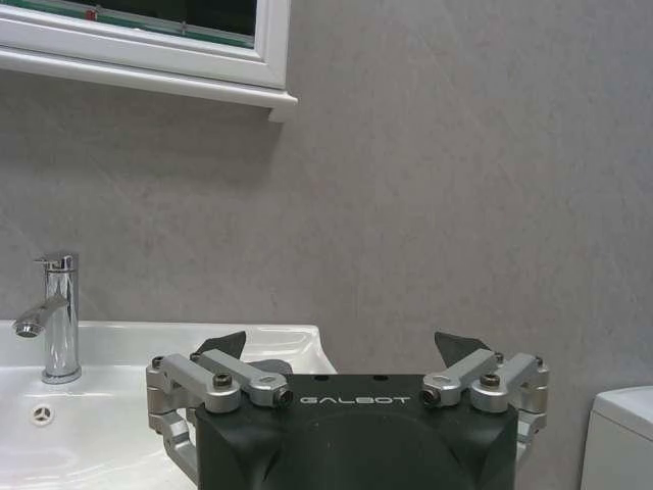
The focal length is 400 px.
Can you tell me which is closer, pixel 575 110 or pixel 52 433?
pixel 52 433

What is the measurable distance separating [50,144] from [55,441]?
17.41 inches

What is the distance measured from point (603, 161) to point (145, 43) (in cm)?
94.6

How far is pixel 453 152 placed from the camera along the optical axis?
800 mm

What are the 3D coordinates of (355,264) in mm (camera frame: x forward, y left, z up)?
(770, -64, -33)

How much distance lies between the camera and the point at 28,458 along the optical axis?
53.0 cm

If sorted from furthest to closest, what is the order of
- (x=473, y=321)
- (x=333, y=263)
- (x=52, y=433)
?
(x=473, y=321) → (x=333, y=263) → (x=52, y=433)

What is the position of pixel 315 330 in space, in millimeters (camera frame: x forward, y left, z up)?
(733, 12, -151)

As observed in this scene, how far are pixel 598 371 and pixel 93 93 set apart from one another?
119.3cm

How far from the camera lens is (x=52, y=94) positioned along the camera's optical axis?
622 millimetres

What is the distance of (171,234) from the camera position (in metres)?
0.684

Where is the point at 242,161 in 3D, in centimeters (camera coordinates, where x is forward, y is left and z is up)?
(70.2, 14.0, 15.1)

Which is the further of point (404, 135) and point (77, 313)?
point (404, 135)

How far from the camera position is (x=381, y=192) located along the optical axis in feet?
2.527

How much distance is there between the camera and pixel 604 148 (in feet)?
2.919

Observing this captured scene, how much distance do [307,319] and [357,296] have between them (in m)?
0.106

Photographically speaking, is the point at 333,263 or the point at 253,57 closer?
the point at 253,57

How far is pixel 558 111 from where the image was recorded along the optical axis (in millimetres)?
852

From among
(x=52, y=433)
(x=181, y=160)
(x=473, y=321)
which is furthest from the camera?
(x=473, y=321)

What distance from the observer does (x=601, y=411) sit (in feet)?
2.945

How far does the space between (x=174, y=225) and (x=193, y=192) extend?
0.064 metres

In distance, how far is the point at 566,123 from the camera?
86.0 centimetres

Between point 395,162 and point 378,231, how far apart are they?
0.136 metres
